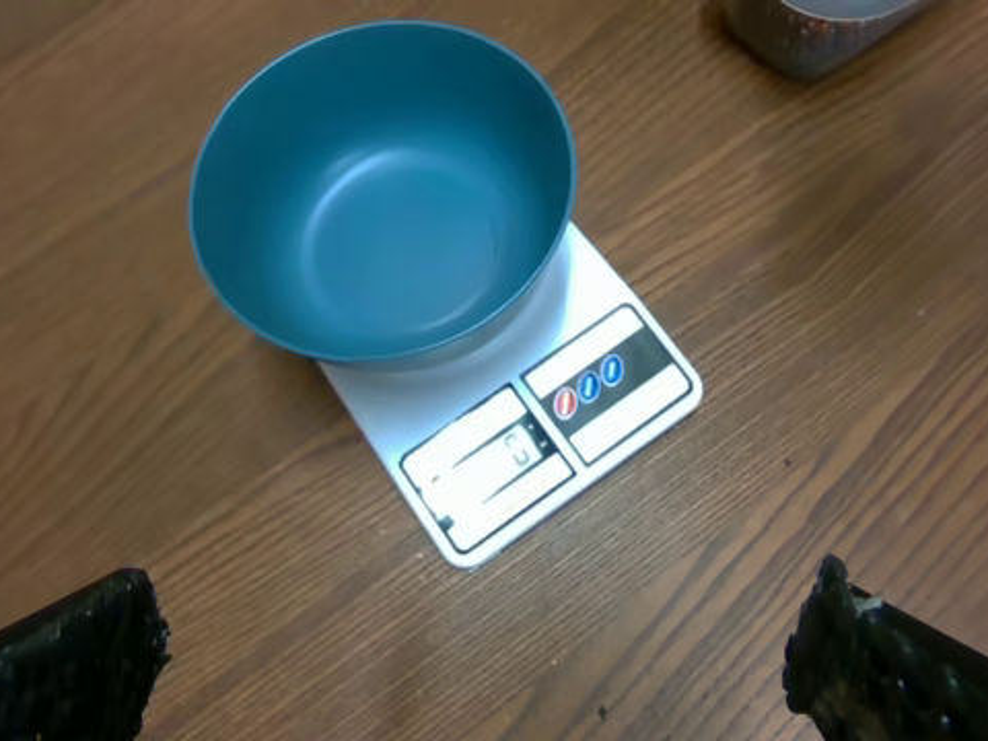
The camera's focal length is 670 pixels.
The distance between the lens and the teal bowl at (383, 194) is 35 cm.
To be level with the white scale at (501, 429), the gripper must still advance 21 cm.
To line the gripper up with the teal bowl, it needs to move 6 cm to the left.
